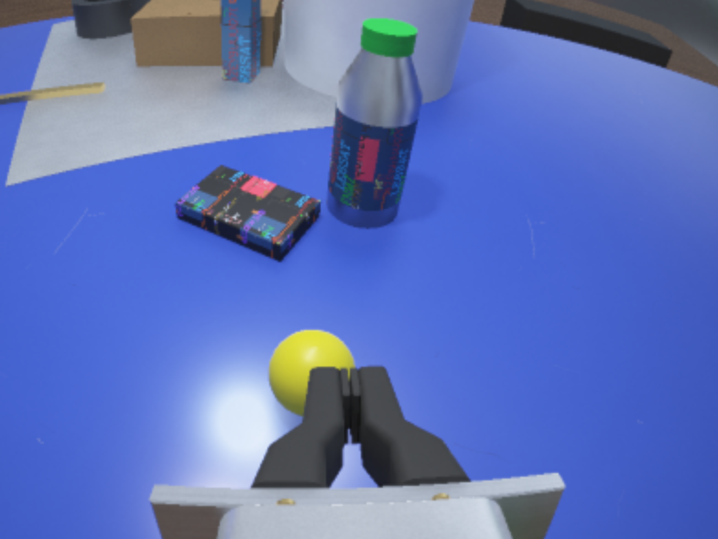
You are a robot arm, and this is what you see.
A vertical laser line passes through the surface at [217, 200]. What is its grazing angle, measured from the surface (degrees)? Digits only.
90
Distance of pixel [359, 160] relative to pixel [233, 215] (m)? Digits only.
0.083
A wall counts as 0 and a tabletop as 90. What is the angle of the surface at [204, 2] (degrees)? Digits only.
90
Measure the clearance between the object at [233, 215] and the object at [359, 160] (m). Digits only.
0.009
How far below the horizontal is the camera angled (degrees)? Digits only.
45
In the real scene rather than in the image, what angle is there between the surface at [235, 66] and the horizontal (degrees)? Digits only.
90
